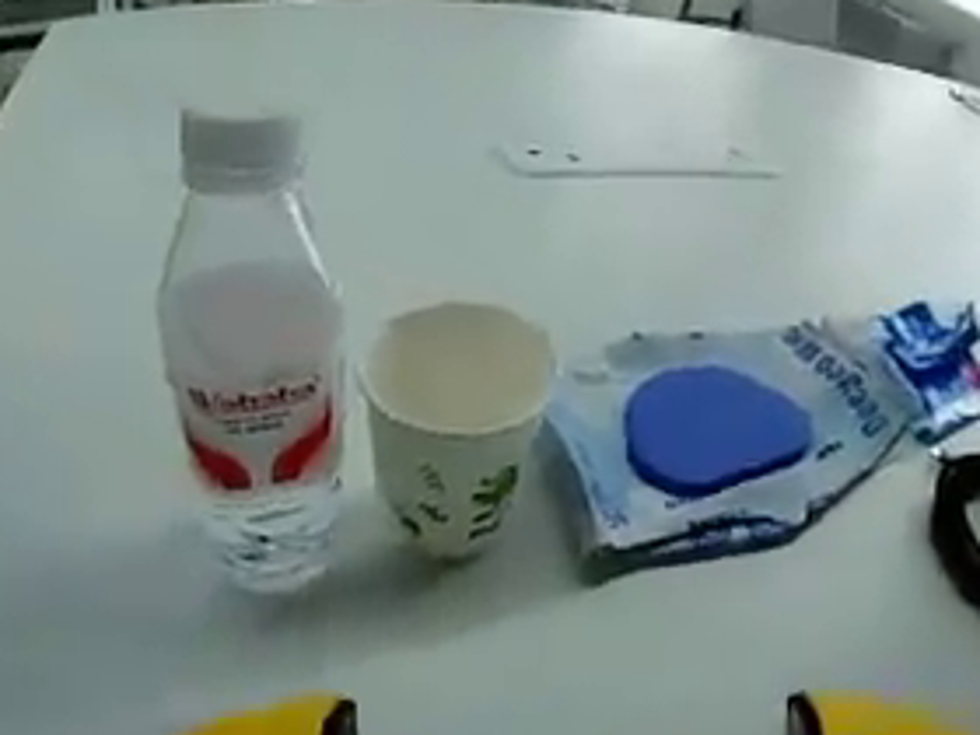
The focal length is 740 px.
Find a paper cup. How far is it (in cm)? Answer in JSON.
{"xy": [456, 379], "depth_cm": 27.7}
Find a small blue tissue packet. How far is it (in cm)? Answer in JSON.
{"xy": [712, 442], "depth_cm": 35.3}
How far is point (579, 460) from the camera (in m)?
0.312
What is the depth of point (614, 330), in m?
0.430
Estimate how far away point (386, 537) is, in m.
0.287
